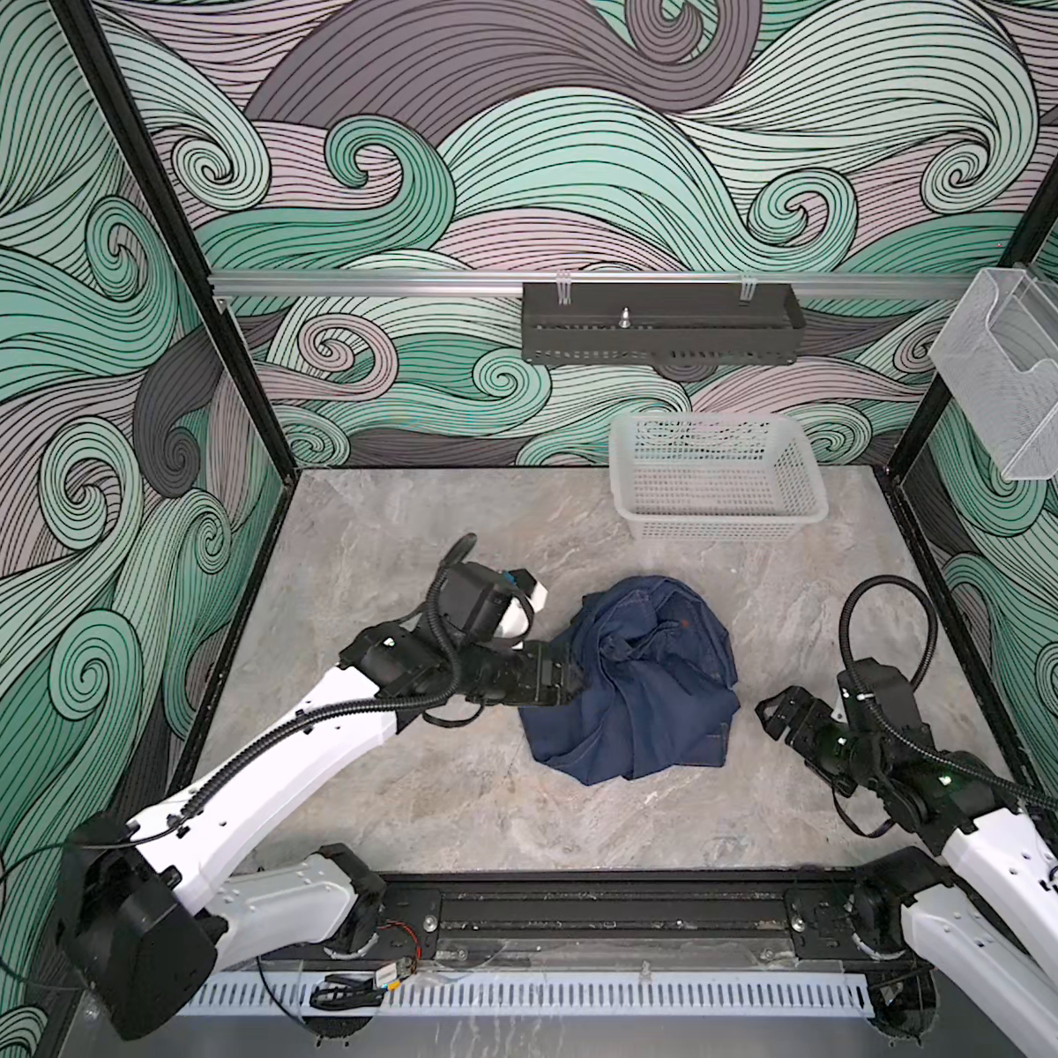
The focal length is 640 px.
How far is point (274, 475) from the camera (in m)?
1.25
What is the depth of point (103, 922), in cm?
42.3
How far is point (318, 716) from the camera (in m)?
0.48
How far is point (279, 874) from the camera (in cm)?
57.2
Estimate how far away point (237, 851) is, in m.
0.43
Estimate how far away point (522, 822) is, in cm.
82.9
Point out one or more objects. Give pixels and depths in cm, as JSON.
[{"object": "white perforated plastic basket", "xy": [676, 475], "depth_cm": 123.9}]
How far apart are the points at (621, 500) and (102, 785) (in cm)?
80.2
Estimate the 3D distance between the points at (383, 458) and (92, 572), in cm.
57.8
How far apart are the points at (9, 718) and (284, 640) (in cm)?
36.9
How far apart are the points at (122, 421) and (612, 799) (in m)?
0.81
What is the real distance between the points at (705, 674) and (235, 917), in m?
0.62
